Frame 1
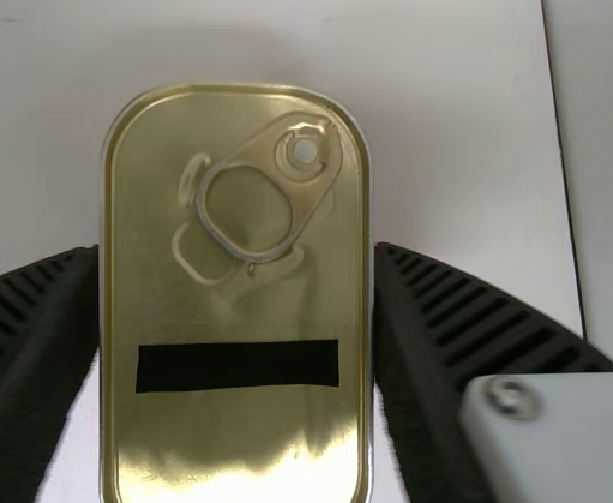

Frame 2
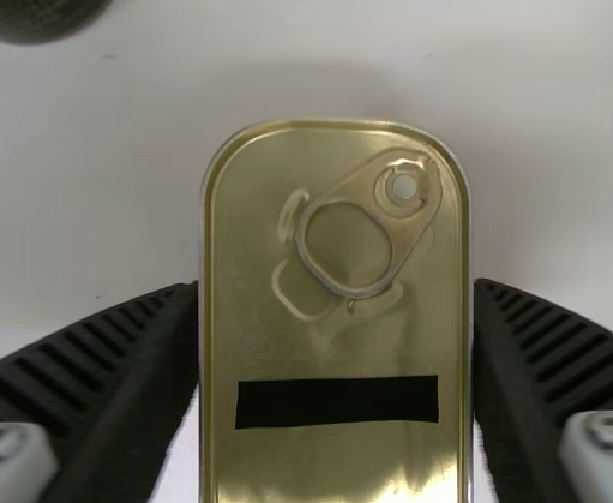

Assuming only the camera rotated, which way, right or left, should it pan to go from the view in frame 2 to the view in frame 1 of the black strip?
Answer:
Right
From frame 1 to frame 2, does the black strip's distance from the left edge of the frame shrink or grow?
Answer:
Grow
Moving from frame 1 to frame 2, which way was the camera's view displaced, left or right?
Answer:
Left
